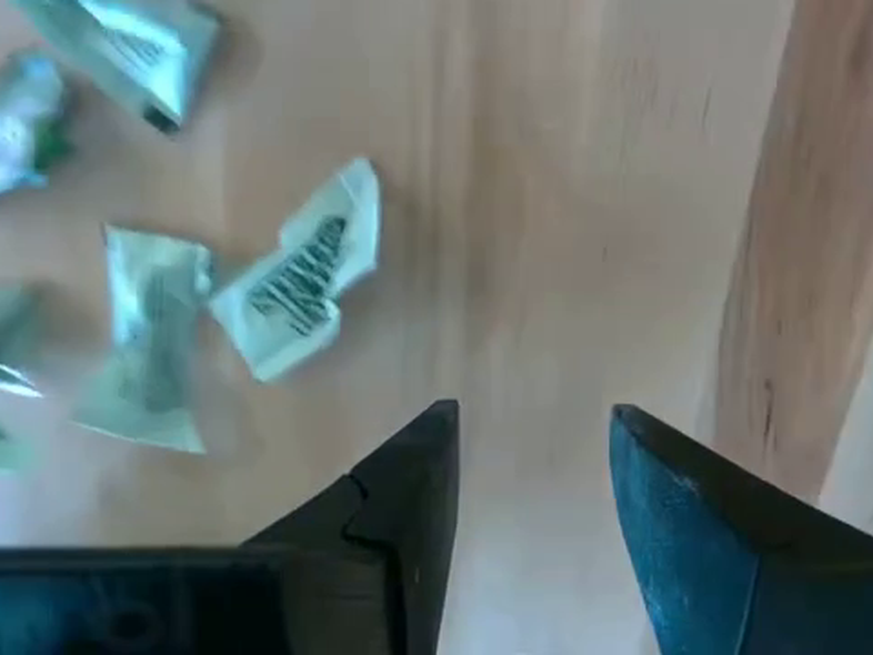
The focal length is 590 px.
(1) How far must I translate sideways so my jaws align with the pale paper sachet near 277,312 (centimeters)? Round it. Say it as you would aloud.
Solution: Left by seven centimetres
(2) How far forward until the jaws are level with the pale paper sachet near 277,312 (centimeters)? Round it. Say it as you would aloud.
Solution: Five centimetres
